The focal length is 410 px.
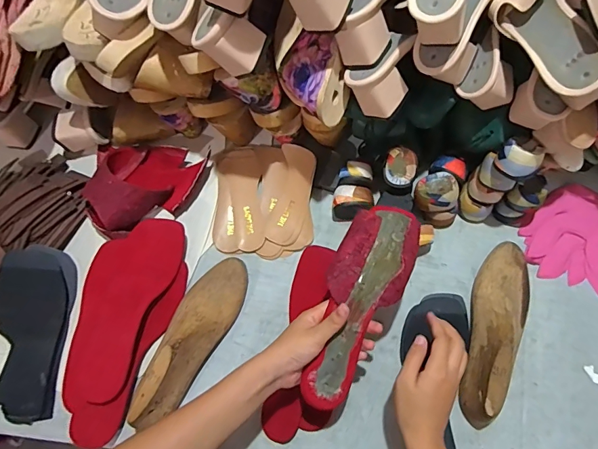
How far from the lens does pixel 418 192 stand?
0.581 m

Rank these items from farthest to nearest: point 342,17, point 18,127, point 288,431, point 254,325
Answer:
point 18,127 → point 254,325 → point 288,431 → point 342,17

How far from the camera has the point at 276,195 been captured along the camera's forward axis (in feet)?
2.115

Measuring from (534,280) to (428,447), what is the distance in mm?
312

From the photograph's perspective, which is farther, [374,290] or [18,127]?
[18,127]

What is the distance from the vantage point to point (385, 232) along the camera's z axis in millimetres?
477

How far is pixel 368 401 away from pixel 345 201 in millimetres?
280

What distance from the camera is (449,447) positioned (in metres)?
0.514

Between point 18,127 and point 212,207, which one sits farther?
point 18,127

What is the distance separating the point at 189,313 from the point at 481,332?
385mm

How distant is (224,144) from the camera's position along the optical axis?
69.0 cm

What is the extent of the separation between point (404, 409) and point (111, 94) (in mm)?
575

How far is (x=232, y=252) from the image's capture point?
2.057 ft

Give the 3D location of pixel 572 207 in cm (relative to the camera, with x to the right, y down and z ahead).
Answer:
(42.1, -2.6, 59.5)

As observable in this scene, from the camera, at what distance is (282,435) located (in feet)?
1.718

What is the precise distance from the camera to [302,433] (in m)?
0.540

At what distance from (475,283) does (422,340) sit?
0.166 meters

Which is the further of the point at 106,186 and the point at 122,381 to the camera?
the point at 106,186

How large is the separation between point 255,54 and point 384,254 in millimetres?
265

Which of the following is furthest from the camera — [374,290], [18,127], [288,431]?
[18,127]

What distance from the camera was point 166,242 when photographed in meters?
0.596

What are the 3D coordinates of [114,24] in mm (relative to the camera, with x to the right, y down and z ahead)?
(-217, -237, 504)

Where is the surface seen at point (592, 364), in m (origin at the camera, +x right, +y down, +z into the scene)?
(0.400, 0.191, 0.525)
